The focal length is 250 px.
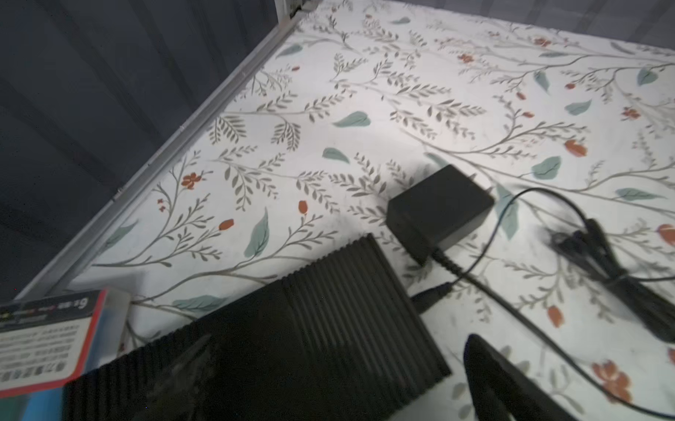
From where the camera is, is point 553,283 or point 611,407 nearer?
point 611,407

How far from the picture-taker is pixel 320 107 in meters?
0.218

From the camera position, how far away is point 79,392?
0.103m

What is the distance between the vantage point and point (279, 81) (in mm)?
236

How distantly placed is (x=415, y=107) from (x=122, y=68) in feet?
0.826

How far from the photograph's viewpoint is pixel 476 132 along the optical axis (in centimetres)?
20.0

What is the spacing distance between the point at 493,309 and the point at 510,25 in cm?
30.8

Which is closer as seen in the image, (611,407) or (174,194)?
(611,407)

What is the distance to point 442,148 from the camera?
0.193m

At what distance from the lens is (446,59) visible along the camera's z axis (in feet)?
0.821

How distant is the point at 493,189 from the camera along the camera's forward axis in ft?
0.570

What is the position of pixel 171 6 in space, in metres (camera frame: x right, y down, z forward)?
(-0.155, -0.179, 0.232)

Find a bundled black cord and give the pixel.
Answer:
(606,262)

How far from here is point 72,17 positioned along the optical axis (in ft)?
0.571

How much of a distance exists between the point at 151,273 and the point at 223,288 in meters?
0.045

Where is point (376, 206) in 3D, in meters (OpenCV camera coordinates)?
(0.026, -0.002, 0.169)

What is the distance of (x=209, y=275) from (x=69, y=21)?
0.196 meters

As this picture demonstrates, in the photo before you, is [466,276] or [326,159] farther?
[326,159]
